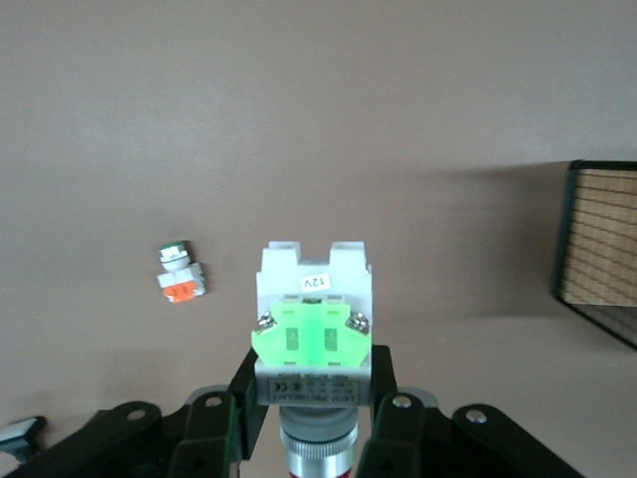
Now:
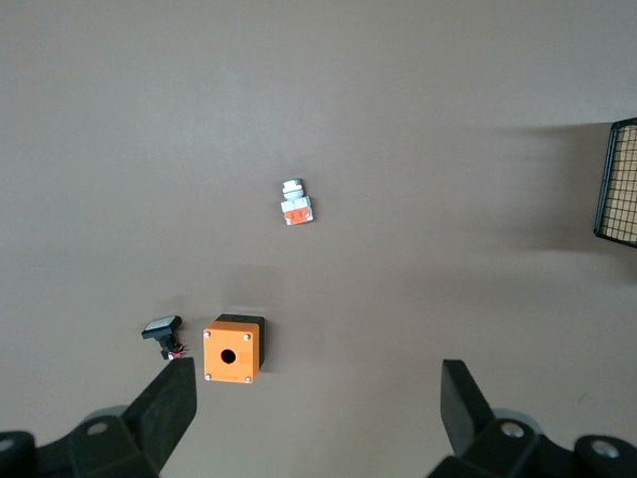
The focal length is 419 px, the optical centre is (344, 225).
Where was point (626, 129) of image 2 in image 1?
[587, 173]
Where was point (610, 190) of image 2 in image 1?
[569, 245]
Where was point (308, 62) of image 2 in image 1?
[184, 92]
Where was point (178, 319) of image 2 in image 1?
[40, 421]
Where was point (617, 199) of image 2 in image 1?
[577, 259]
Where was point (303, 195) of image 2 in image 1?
[190, 262]
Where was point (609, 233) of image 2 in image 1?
[570, 299]
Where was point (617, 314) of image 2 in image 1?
[579, 388]
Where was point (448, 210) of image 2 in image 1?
[373, 274]
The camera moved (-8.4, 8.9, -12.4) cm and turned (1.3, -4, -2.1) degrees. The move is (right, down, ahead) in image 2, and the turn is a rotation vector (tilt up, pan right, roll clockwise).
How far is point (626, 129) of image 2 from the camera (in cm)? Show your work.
Same point in image 1: (587, 173)
Lens distortion: small
Corrected for the turn = (587, 173) rotated by (-1.3, 4, 2.1) degrees = (629, 190)
Disparity in y = 190 - 129 = 61 px
Pixels from centre = 190 - 225 = -35 px
Depth = (focal length * move down - pixels from centre * move ahead) / disparity = (419 * 8.9 - (-35) * (-12.4)) / 61 = (3729.1 - 434) / 61 = 3295.1 / 61 = 54.0 cm
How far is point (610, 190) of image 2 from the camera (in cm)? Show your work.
Same point in image 1: (569, 245)
Lens distortion: small
Corrected for the turn = (569, 245) rotated by (-1.3, 4, 2.1) degrees = (608, 265)
Disparity in y = 265 - 190 = 75 px
Pixels from centre = 265 - 225 = 40 px
Depth = (focal length * move down - pixels from centre * move ahead) / disparity = (419 * 8.9 - 40 * (-12.4)) / 75 = (3729.1 - (-496)) / 75 = 4225.1 / 75 = 56.3 cm
